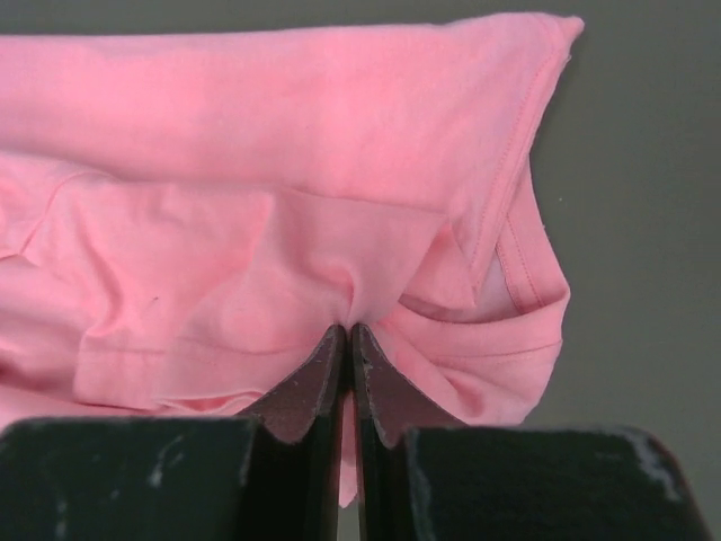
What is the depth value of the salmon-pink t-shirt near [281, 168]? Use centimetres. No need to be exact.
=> 20
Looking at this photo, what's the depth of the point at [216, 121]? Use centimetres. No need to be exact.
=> 20
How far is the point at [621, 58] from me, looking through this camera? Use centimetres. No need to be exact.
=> 20
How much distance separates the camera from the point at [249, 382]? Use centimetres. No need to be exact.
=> 17
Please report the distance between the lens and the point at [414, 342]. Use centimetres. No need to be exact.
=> 18
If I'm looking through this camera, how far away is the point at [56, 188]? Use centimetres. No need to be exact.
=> 19
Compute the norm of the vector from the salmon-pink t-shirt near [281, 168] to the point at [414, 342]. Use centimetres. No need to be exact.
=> 10
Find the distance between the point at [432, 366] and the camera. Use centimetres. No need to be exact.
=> 18
